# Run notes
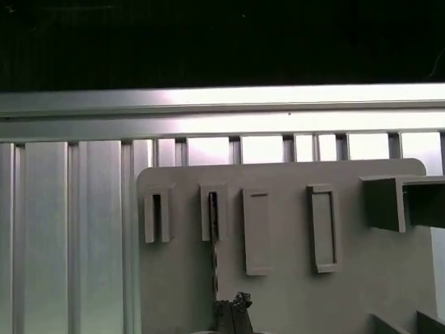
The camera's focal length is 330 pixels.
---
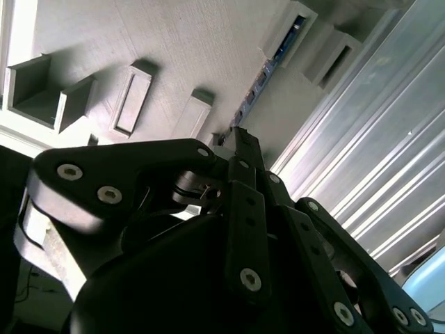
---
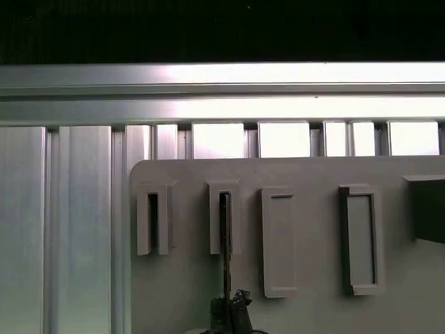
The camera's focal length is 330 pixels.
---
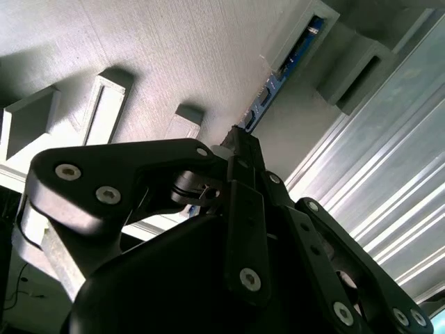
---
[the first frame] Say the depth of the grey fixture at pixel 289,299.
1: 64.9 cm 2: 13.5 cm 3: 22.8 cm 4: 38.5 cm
3
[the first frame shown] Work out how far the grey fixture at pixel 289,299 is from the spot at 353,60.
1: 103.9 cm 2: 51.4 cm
1
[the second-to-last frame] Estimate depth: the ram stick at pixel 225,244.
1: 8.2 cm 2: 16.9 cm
2
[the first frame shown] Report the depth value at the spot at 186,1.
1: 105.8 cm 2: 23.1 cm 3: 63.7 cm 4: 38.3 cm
1
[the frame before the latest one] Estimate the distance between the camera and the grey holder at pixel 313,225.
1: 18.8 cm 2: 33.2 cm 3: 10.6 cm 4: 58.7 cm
1
